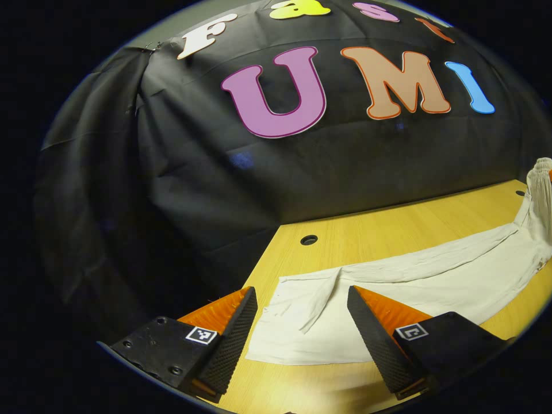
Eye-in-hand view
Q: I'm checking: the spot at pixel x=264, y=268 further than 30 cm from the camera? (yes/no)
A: Yes.
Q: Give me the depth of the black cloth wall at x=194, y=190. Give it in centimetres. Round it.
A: It's 59 cm away.
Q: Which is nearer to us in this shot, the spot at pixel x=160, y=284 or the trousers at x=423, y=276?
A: Going with the trousers at x=423, y=276.
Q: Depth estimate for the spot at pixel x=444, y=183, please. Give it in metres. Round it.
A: Roughly 0.42 m from the viewpoint.
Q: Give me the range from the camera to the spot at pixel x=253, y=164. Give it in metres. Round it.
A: Looks like 0.55 m.
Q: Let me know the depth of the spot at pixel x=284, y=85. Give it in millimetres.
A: Somewhere near 411 mm.
